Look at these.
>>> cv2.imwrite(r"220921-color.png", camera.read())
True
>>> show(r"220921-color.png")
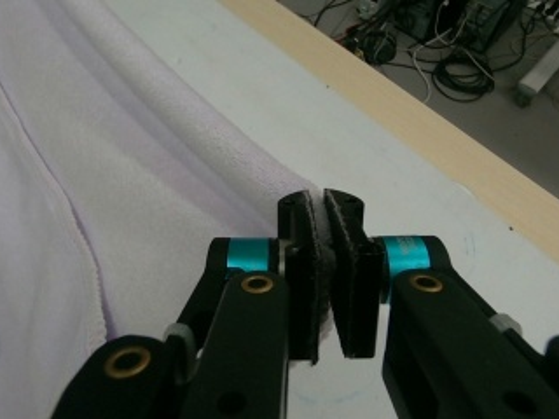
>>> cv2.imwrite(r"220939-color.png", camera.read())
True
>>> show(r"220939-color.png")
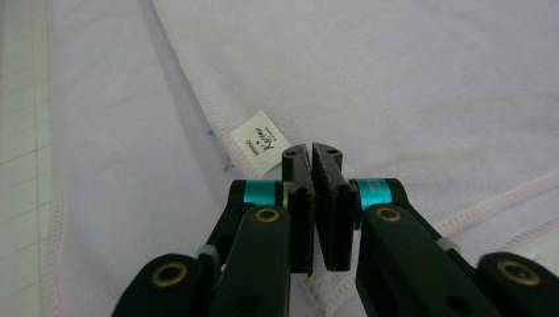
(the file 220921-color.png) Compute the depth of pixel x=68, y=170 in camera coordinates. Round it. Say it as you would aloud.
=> Twenty-three centimetres.
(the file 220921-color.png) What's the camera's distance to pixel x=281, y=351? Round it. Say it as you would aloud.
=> Five centimetres.
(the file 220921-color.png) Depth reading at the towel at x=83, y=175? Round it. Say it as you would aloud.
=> Twenty-three centimetres.
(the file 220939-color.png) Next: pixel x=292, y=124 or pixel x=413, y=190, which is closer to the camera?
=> Pixel x=413, y=190.
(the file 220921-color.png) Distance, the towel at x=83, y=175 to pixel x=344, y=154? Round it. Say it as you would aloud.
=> Twenty centimetres.
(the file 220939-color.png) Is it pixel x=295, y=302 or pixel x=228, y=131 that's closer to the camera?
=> Pixel x=295, y=302.
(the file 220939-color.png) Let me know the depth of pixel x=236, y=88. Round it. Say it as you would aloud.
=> Seventeen centimetres.
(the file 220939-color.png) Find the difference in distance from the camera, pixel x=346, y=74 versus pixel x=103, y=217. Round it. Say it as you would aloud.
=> Three centimetres.
